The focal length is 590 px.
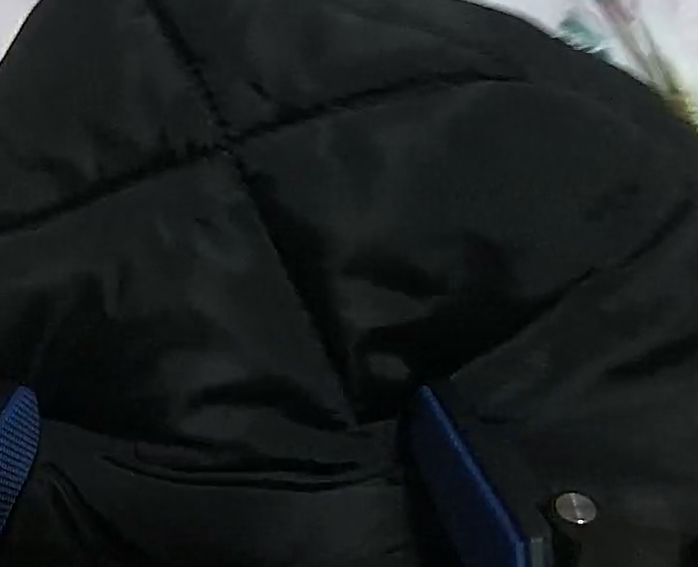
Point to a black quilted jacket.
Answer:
(329, 231)

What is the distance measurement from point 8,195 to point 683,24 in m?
0.39

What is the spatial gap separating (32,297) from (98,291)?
0.045 ft

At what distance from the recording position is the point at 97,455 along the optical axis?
0.11 meters

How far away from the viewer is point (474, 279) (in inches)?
4.77

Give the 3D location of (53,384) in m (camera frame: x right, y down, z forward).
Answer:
(-0.057, 0.021, 0.106)

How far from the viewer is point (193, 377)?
107 millimetres

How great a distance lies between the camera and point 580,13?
0.846ft

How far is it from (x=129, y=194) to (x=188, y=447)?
0.05 metres

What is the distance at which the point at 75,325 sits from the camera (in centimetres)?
10.4

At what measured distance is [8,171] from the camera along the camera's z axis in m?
0.10

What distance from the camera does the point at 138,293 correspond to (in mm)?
106

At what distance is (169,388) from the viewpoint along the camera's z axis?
107 mm

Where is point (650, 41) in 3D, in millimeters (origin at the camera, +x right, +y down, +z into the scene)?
(180, -129, 288)
